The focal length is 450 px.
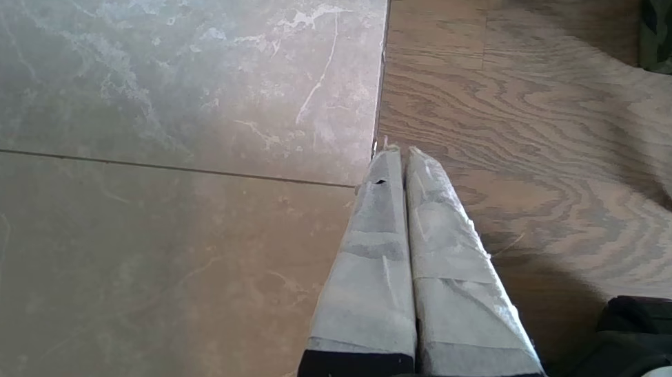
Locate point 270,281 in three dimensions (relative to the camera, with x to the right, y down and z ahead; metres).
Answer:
(-0.084, 0.122, 0.590)

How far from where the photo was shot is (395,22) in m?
0.581

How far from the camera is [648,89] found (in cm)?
55.8

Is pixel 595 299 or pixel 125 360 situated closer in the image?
pixel 595 299

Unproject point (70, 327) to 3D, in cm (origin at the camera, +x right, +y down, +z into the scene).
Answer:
(-35.6, 18.8, 61.7)

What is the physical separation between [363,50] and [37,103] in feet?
1.455

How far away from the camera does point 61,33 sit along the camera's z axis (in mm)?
611

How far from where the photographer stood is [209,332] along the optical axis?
1.956ft

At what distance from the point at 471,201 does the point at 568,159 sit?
0.141 metres

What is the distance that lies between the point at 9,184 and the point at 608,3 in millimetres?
838

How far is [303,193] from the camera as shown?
1.936ft

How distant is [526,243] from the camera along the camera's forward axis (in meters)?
0.573

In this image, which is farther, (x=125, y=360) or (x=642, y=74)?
(x=125, y=360)

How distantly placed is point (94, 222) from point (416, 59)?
1.581 feet

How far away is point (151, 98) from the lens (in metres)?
0.601

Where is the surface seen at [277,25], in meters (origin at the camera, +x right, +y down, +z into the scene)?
(-0.076, -0.216, 0.592)

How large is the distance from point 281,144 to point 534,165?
13.20 inches

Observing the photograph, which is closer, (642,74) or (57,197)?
(642,74)

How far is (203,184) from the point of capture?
0.597m

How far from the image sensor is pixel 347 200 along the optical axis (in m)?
0.585

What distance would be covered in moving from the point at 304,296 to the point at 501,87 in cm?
37.9
